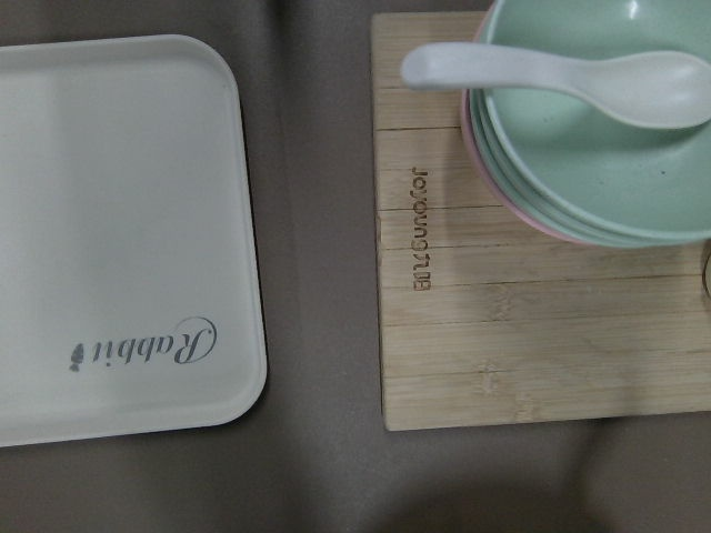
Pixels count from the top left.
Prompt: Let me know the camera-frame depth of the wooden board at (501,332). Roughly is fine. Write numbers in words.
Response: Thirty centimetres

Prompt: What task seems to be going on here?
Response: It's not certain, but it may be arranging or picking up tableware.

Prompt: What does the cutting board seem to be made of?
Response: It seems to be made of light-coloured wood or bamboo.

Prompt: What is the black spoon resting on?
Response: The spoon is white; it's on a bowl.

